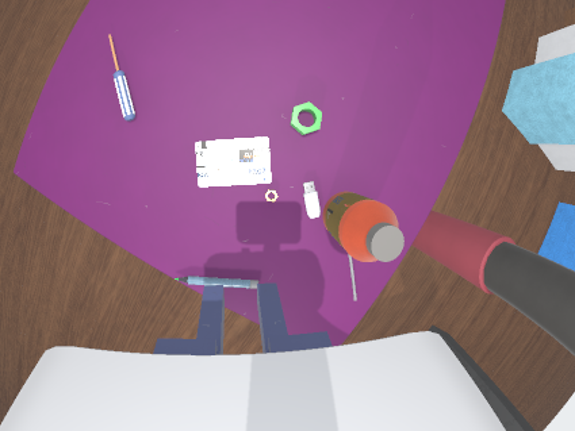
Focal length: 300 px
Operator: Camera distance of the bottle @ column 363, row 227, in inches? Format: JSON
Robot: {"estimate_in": 9.8}
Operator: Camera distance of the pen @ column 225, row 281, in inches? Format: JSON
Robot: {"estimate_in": 13.7}
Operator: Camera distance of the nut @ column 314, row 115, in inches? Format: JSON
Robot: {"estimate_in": 12.7}
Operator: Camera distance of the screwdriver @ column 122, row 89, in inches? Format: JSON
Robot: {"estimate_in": 11.4}
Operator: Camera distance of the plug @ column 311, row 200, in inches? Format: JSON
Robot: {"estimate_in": 13.4}
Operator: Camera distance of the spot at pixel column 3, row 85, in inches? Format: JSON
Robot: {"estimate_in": 39.1}
